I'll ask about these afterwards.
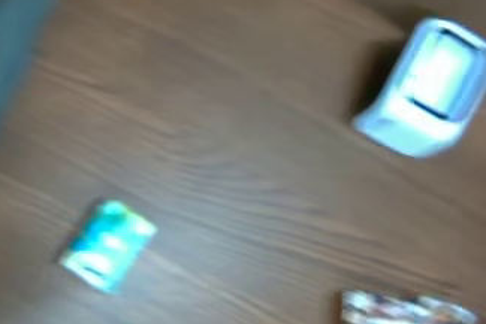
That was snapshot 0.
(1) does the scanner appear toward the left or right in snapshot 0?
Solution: right
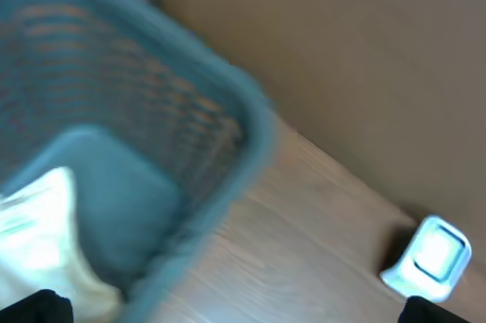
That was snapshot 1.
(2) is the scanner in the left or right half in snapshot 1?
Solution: right
